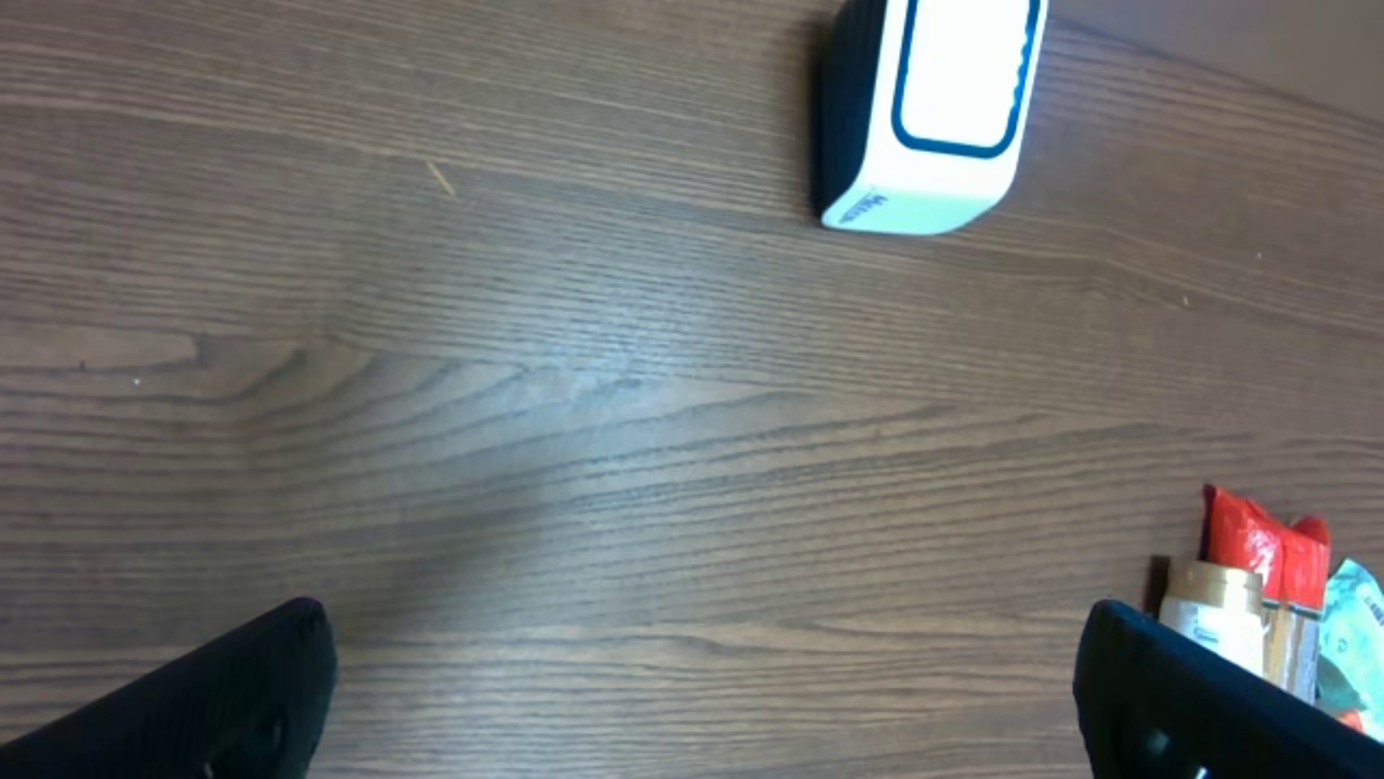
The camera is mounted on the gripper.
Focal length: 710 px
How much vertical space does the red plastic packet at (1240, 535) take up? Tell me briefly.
It stands 3.1 centimetres high.
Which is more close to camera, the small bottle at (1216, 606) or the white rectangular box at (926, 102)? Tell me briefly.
The white rectangular box, by the look of it.
